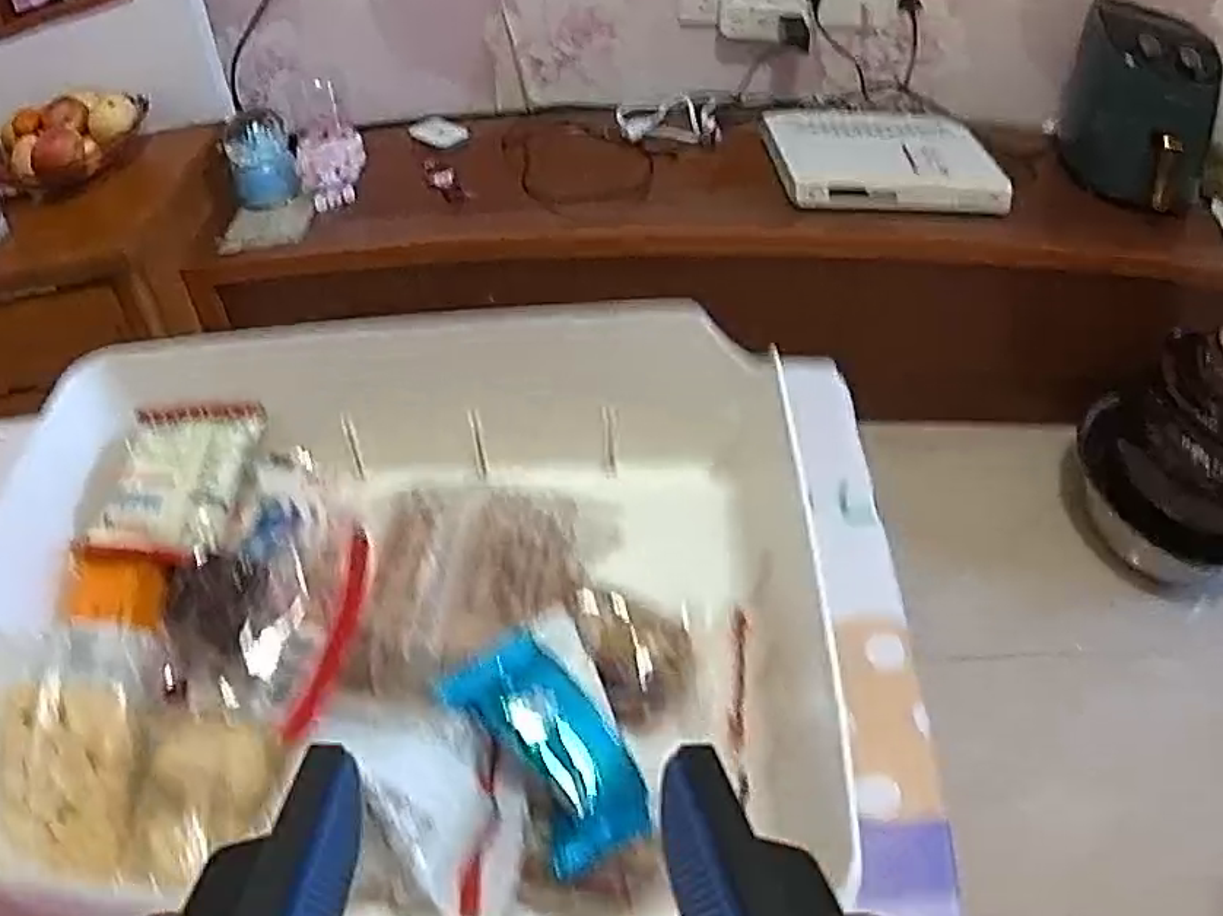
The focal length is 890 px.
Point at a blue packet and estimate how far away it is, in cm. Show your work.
Location: (533, 693)
Endpoints: (496, 648), (624, 847)
Size in the image = √((624 − 496)² + (847 − 648)²) = 237 px
Physical size ≈ 7.6 cm
Depth = focal length × physical size ÷ size in the image = 890 × 7.6 ÷ 237 = 28.5 cm
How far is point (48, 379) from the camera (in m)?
1.20
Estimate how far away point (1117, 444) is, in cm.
107.7
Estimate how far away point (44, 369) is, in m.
1.19
